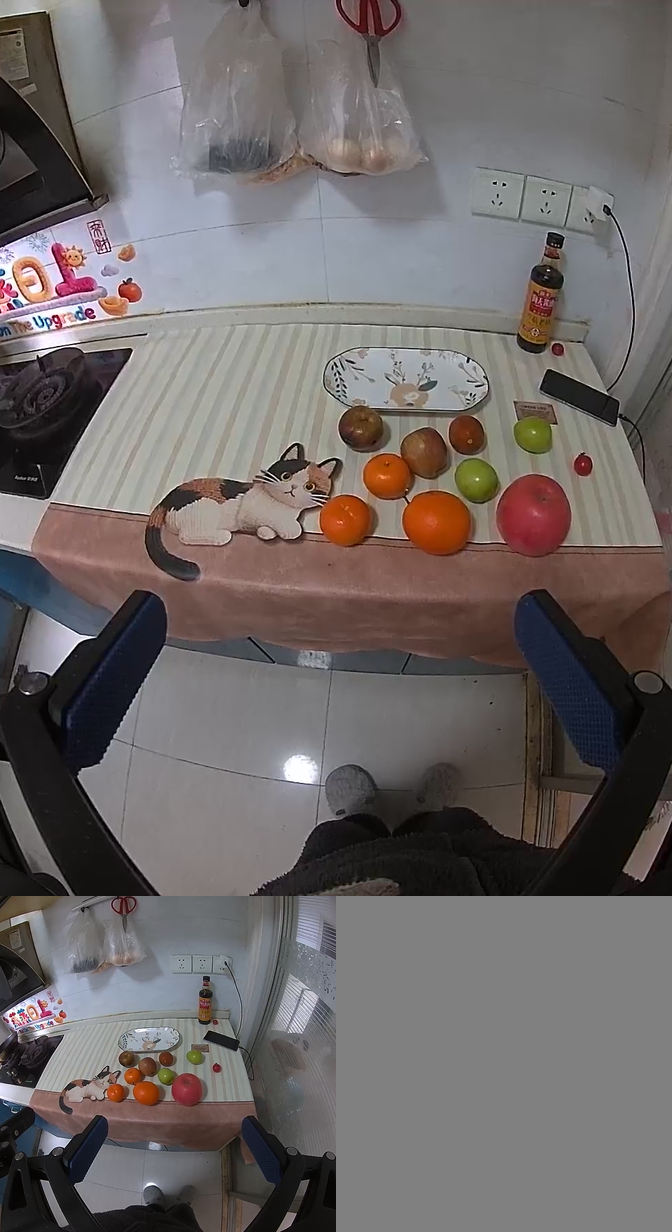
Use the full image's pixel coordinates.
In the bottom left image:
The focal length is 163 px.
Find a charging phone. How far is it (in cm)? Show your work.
Position in the image: (221, 1039)
Endpoints: (205, 1034), (238, 1046)
Apparent span = √((238 - 205)² + (1046 - 1034)²) = 35 px
Physical span ≈ 15.8 cm
Depth = focal length × physical span / apparent span = 163 × 15.8 / 35 = 73.6 cm
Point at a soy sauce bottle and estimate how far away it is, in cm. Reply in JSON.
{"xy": [204, 1004], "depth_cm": 68.8}
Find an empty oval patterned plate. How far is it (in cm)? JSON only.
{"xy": [150, 1038], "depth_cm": 71.6}
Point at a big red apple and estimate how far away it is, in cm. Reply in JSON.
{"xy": [186, 1089], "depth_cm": 47.9}
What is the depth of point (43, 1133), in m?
1.149
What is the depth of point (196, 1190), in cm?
91.5
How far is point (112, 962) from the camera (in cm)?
49.0
